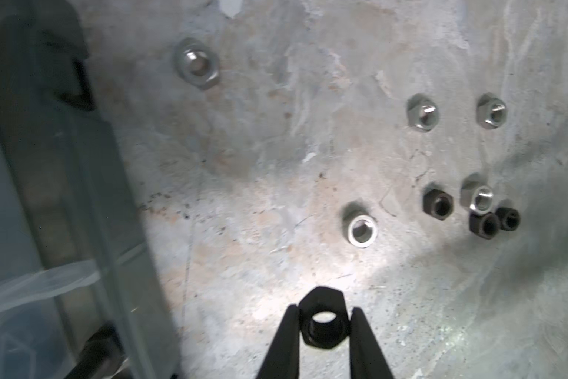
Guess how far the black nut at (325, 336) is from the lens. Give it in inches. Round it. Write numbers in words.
Three inches.
